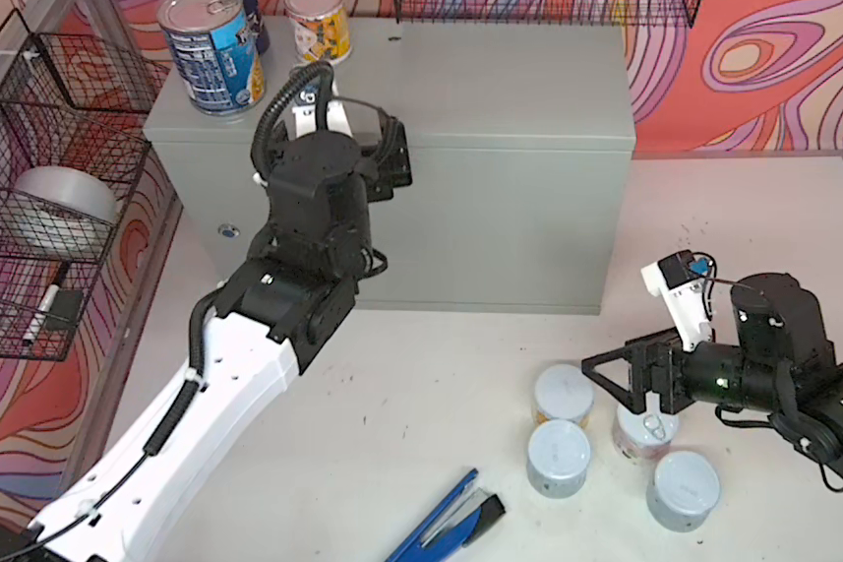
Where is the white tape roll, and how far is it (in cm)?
(61, 205), 72.9 cm
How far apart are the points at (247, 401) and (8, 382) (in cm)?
53.2
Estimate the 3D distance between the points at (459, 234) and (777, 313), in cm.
59.3
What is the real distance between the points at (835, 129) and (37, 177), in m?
1.203
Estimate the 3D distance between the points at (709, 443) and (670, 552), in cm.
14.4
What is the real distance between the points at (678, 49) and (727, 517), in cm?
68.6
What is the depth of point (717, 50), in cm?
114.5
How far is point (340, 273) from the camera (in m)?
0.563
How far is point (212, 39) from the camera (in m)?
0.715
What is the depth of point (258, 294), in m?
0.531
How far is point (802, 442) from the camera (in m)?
0.576
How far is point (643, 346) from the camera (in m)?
0.665
